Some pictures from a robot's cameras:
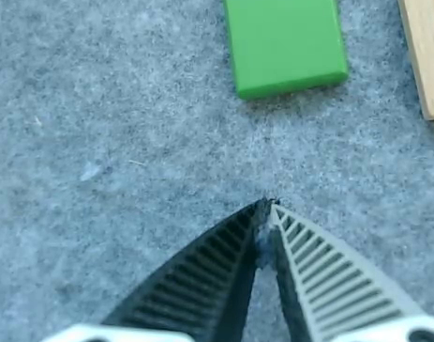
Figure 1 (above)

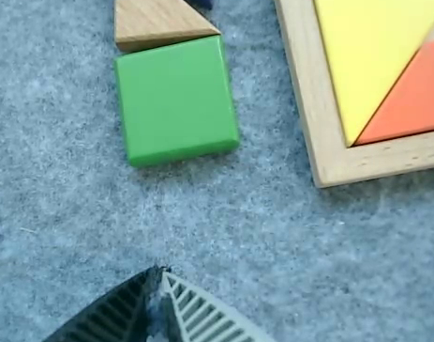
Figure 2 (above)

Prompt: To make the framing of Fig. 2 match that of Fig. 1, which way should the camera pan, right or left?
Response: Left.

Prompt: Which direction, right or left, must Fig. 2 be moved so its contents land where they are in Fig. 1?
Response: Right.

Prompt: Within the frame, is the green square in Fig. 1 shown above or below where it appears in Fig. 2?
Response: Above.

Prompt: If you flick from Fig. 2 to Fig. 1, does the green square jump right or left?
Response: Right.

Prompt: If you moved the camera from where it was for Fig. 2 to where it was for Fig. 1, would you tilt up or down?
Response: Down.

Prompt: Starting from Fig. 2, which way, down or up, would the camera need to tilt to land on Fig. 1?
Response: Down.

